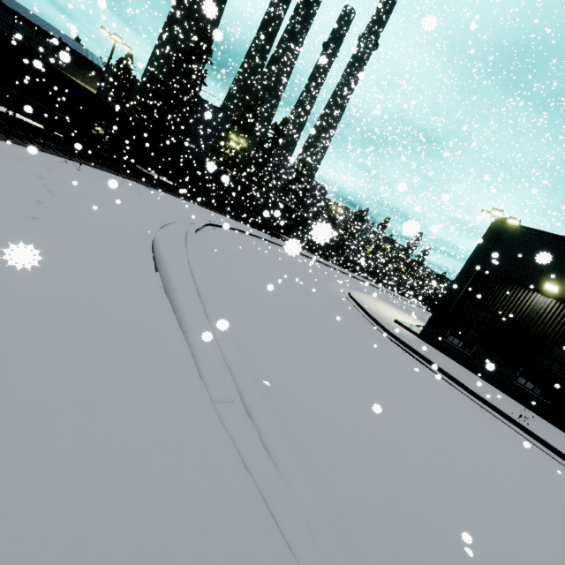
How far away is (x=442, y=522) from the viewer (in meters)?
3.89

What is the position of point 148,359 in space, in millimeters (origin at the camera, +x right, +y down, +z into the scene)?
(-1705, 985, 3602)

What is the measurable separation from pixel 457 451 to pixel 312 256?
34614 mm

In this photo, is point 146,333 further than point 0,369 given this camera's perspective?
Yes

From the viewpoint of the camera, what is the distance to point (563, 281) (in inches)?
524

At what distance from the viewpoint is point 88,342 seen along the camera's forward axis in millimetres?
3371

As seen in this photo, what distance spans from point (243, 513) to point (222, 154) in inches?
1741

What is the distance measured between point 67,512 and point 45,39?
39.3m

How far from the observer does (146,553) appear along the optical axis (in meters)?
1.86

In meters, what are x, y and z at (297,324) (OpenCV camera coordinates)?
(0.46, 1.32, 8.87)

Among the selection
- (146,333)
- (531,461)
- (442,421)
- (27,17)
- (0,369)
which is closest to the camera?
(0,369)

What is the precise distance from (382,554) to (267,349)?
378cm

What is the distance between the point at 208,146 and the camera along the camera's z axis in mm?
44906

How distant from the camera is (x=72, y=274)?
4.59 m

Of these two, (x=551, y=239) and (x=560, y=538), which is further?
(x=551, y=239)

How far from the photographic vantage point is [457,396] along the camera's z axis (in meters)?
10.2

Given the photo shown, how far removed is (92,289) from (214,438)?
10.3 feet

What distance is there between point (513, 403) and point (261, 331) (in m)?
12.9

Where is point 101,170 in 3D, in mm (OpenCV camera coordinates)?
(-12072, -7468, 18891)

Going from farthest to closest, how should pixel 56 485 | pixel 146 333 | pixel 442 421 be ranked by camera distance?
pixel 442 421 > pixel 146 333 > pixel 56 485

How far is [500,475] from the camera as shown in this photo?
6066 millimetres

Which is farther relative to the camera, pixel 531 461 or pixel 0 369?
pixel 531 461

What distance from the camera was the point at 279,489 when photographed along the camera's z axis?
2750 mm
